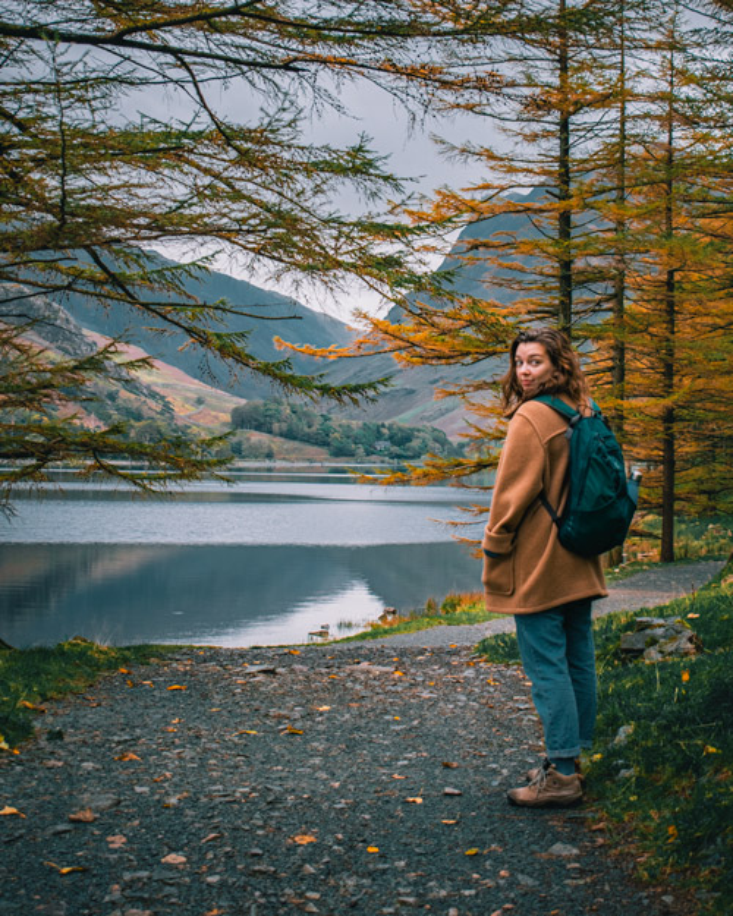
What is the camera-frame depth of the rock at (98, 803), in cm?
354.1
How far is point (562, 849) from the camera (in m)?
2.953
